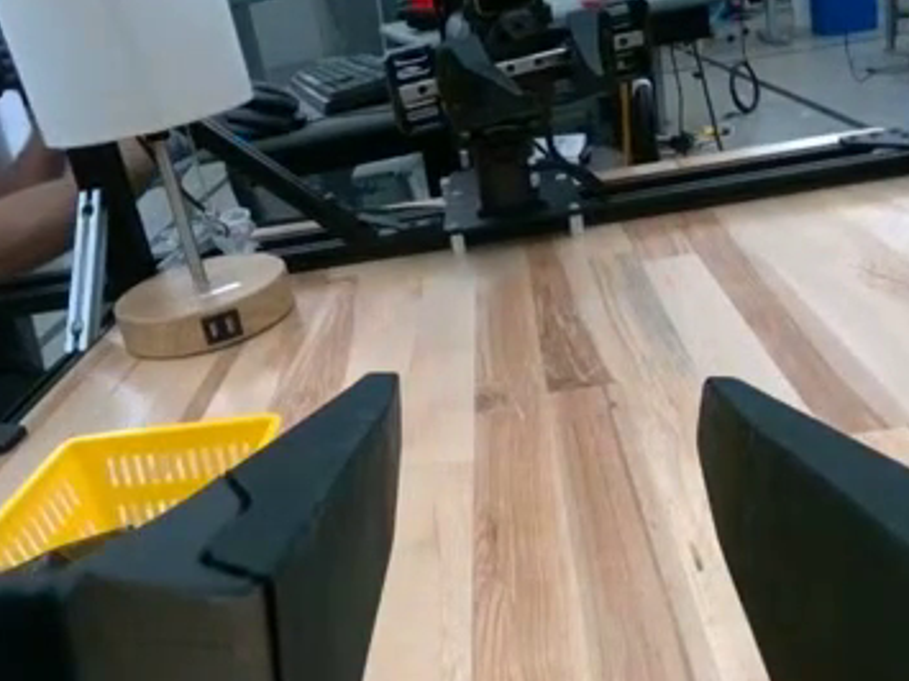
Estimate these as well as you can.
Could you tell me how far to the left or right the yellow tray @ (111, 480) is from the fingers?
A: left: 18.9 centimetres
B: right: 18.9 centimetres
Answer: A
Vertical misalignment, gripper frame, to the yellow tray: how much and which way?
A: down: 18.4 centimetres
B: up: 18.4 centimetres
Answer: A
